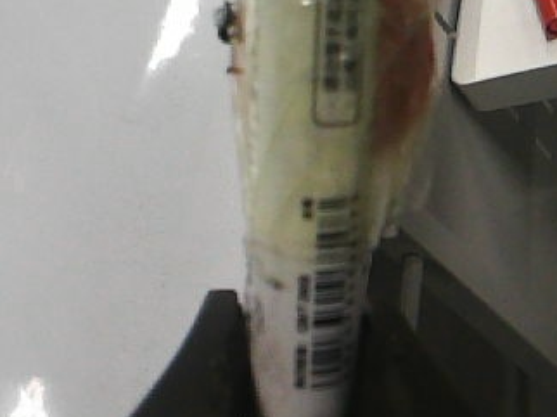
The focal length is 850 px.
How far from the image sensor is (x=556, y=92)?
0.452m

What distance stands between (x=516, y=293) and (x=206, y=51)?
259 millimetres

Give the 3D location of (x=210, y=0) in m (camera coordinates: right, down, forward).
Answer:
(-0.025, -0.075, 0.304)

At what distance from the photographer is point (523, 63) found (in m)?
0.459

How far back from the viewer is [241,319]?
10.4 centimetres

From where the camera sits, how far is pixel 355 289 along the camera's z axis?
10.5cm

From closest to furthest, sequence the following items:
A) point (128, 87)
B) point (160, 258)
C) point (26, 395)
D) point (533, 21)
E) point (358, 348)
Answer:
point (358, 348), point (26, 395), point (160, 258), point (128, 87), point (533, 21)

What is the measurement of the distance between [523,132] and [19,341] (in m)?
0.377

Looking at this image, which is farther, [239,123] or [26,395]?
[26,395]

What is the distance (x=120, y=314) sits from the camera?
0.810 ft

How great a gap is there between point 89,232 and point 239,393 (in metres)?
0.170

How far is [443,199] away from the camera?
0.430m

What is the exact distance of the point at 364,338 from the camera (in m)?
0.101

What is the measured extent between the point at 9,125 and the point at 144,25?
60 millimetres

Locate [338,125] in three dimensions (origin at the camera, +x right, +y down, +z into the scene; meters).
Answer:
(0.007, -0.010, 0.098)

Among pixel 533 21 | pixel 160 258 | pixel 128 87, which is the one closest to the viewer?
pixel 160 258

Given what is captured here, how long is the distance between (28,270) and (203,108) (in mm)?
78

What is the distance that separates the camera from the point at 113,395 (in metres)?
0.238

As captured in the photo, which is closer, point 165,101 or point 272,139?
point 272,139

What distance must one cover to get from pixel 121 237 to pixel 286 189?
163 millimetres

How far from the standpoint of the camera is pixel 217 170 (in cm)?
27.5

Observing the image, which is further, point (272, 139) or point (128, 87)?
point (128, 87)

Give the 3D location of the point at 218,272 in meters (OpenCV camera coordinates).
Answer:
(-0.018, 0.019, 0.261)
